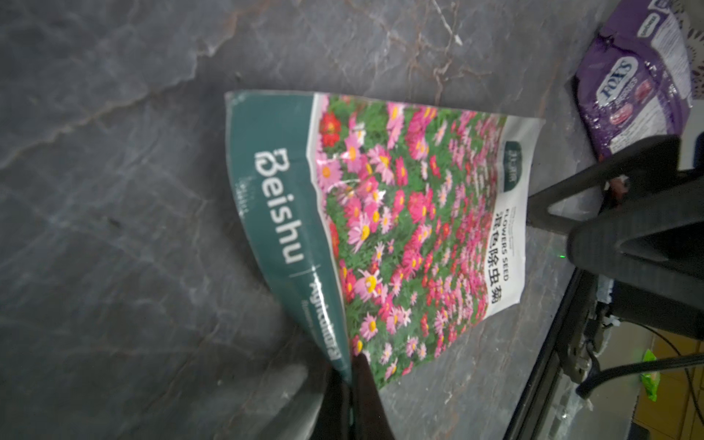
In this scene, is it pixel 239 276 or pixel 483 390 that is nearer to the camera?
pixel 239 276

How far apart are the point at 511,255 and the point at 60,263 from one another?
19.4 centimetres

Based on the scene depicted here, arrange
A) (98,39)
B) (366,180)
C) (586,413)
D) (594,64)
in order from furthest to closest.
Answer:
(586,413)
(594,64)
(366,180)
(98,39)

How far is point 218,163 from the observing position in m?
0.069

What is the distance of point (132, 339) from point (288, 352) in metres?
0.044

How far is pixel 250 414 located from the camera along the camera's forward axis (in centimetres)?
8.0

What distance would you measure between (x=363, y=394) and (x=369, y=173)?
0.064m

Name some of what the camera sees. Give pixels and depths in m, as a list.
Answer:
- table (161,242): 0.064 m
- purple snack pouch (640,76): 0.201 m

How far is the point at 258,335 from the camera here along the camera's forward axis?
0.080 metres

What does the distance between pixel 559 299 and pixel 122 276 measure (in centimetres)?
29.8

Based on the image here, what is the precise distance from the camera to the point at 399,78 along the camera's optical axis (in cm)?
10.1

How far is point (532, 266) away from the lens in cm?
18.4

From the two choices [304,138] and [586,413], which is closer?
[304,138]

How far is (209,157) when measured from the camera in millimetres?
68

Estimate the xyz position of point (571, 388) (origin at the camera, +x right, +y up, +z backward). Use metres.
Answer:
(0.221, -0.154, -0.244)

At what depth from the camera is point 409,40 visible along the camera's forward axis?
0.334 feet

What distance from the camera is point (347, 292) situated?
0.090 meters

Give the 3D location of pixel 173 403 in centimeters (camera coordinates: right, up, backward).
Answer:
(-4.9, -4.7, -6.8)
